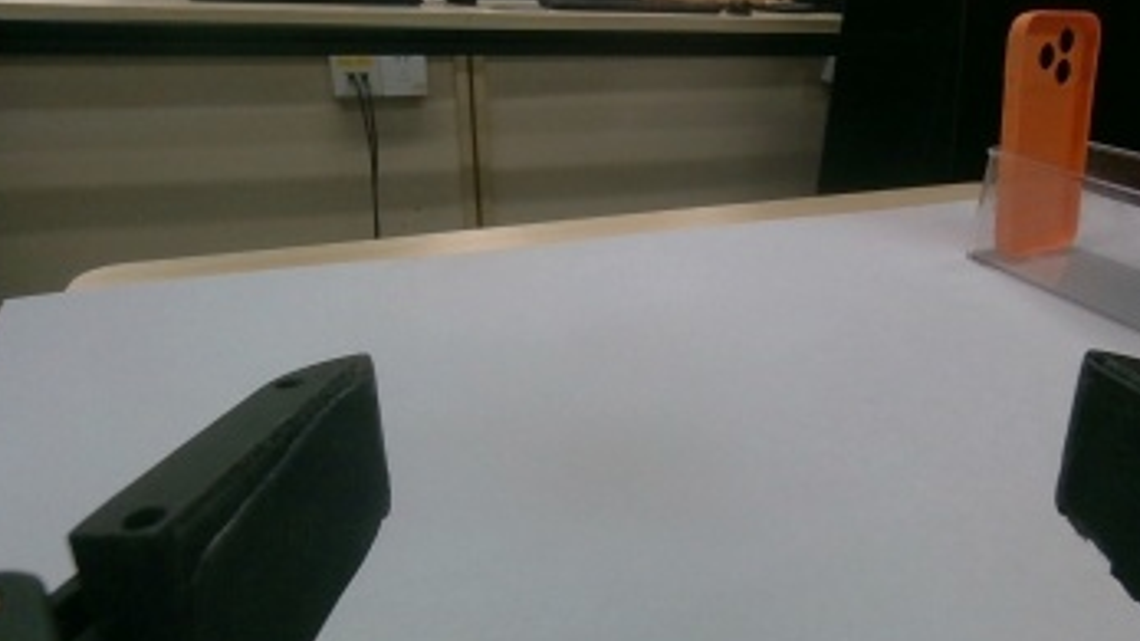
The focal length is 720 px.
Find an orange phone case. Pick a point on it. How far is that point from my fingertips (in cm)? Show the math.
Where the fingertips would meet: at (712, 383), depth ≈ 11.4 cm
Orange phone case: at (1052, 37), depth ≈ 44.9 cm
Forward = object depth − fingertip depth = 44.9 − 11.4 = 33.5 cm
Right of the fingertips ≈ 24.5 cm
Down from the fingertips ≈ -19.7 cm
Distance = √(forward² + right² + down²) = √(33.5² + 24.5² + (-19.7)²) = 45.9 cm
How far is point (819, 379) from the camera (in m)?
0.331
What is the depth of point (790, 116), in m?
1.872
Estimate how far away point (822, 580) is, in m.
0.222
